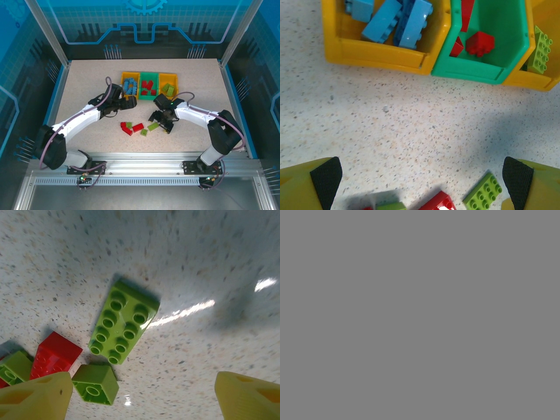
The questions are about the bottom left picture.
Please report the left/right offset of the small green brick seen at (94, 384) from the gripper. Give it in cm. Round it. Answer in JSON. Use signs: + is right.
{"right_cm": -4}
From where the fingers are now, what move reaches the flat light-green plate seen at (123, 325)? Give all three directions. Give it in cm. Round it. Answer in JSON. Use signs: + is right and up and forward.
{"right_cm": -1, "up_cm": 2, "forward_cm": 3}
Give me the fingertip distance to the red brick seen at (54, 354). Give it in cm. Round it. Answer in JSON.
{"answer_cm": 9}
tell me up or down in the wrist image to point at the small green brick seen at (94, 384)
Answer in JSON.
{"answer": "down"}
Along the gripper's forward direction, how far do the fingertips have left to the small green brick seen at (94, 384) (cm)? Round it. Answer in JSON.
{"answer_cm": 3}
